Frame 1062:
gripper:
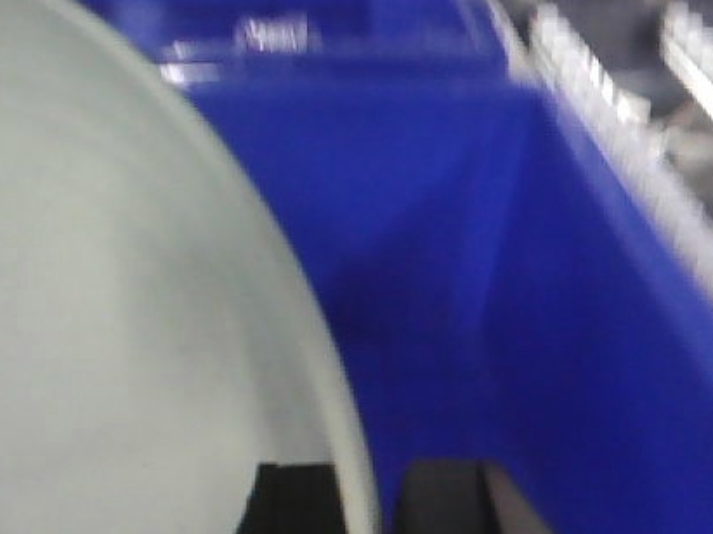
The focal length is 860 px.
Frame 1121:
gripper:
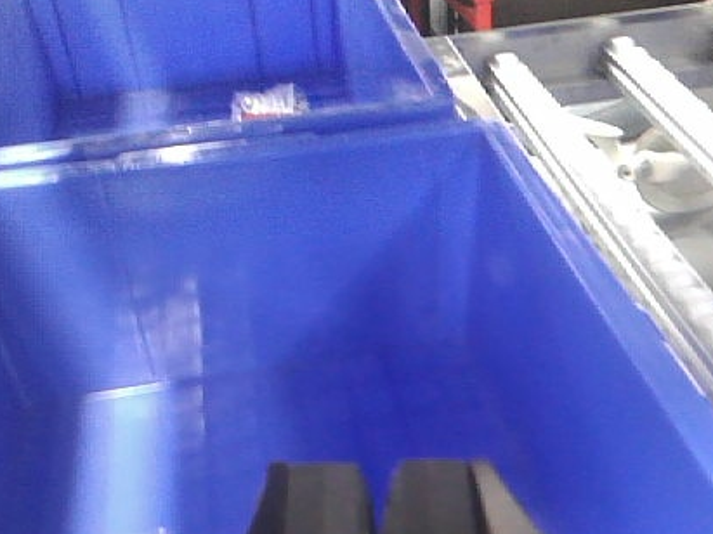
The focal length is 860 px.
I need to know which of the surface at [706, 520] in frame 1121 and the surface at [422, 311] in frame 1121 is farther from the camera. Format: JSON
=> {"estimate": "surface at [422, 311] in frame 1121"}
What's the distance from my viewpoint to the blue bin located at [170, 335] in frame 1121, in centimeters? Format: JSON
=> {"estimate_cm": 56.5}
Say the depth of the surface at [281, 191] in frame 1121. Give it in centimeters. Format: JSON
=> {"estimate_cm": 52.2}
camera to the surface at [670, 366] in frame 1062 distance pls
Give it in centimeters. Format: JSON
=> {"estimate_cm": 29.8}
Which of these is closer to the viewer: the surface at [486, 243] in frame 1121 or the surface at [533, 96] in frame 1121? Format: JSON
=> {"estimate": "surface at [486, 243] in frame 1121"}
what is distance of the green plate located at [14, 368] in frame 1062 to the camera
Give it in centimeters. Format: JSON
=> {"estimate_cm": 16.7}
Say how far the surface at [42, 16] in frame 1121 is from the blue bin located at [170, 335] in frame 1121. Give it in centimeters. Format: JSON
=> {"estimate_cm": 48.8}
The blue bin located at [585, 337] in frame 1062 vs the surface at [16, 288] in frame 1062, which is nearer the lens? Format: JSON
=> {"estimate": "surface at [16, 288] in frame 1062"}
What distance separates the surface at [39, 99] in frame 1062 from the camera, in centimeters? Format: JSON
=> {"estimate_cm": 15.6}
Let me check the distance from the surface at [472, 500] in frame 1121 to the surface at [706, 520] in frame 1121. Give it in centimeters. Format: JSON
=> {"estimate_cm": 23.7}
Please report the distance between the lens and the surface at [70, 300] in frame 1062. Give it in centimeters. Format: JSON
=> {"estimate_cm": 16.4}
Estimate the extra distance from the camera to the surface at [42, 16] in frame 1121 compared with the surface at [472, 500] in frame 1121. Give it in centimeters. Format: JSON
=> {"estimate_cm": 79.3}
